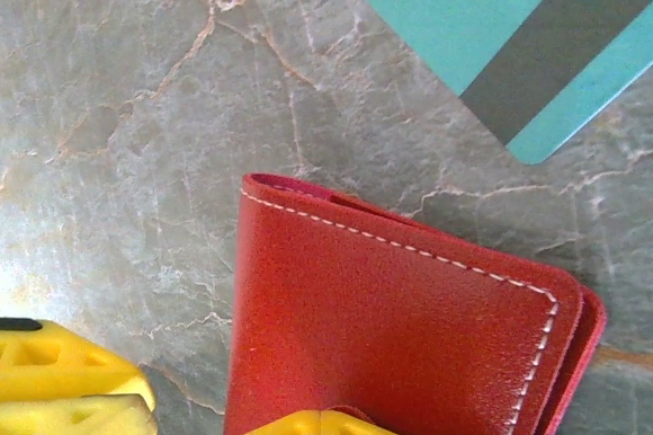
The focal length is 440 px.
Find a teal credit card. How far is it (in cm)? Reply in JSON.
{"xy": [536, 67], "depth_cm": 7.0}
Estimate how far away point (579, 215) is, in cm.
7.1
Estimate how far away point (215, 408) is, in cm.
15.6
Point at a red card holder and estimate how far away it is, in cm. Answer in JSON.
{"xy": [461, 343], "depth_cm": 7.6}
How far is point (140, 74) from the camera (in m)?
0.147
